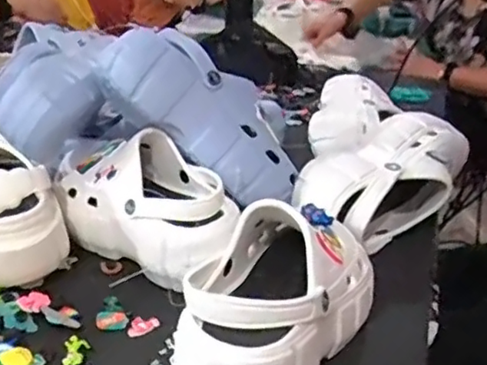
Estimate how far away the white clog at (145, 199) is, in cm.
61.0
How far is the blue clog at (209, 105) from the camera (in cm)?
62.3
